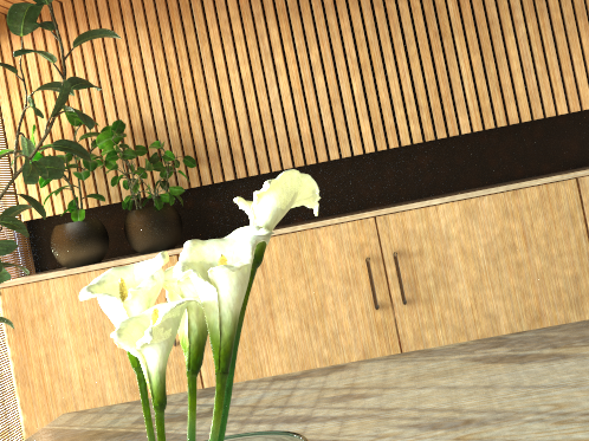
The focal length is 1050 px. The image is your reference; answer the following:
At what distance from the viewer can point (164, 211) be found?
669cm

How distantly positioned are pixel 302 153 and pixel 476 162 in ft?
3.86

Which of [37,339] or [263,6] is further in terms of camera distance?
[263,6]

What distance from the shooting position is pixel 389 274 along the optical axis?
635cm

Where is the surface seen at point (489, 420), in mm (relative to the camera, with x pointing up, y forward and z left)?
(-399, 2123, -390)

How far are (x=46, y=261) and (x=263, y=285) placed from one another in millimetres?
1838

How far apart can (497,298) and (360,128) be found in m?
1.58

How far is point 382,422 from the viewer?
229 centimetres

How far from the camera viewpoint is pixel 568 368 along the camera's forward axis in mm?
2460

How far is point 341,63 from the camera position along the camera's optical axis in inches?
273

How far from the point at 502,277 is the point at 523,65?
1471mm

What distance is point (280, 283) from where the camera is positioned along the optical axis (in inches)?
253

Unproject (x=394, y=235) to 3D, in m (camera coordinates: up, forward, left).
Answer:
(-0.09, 6.34, -0.60)

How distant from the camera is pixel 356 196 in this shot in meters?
7.16

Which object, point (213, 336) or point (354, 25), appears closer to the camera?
point (213, 336)

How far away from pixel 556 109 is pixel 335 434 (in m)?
5.01

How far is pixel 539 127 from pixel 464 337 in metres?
1.62

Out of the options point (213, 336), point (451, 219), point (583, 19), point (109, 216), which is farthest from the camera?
point (109, 216)

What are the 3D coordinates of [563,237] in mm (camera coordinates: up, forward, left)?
(-97, 6228, -1597)

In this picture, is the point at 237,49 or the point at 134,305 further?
the point at 237,49

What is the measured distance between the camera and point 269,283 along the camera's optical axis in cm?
644

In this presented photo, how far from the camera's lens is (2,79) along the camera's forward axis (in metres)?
7.19

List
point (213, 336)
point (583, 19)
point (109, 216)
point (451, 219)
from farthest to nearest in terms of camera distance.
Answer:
point (109, 216) > point (583, 19) > point (451, 219) > point (213, 336)
